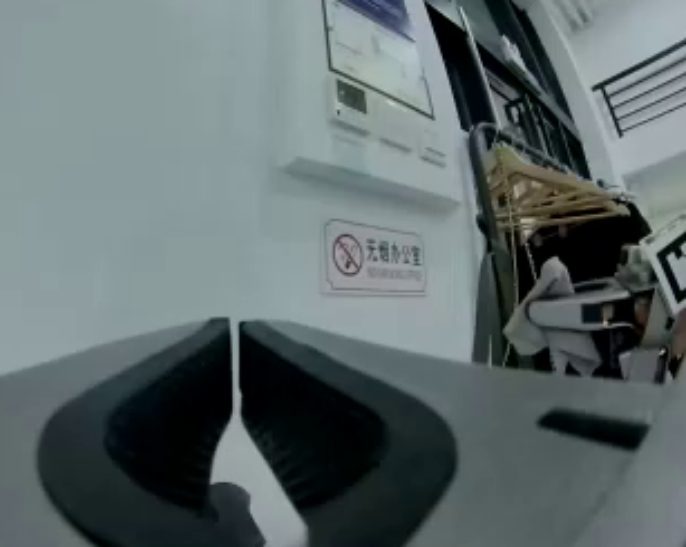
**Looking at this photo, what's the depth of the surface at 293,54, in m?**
The surface at 293,54 sits about 0.459 meters away.

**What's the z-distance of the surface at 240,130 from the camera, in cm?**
42.8 centimeters or so.

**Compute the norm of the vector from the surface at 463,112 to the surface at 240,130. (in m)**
It comes to 1.723 meters.

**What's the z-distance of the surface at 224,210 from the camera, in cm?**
Maybe 40.9 centimeters.

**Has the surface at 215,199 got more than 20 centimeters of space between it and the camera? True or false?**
true

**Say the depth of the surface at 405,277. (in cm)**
Looks like 64.4 centimeters.

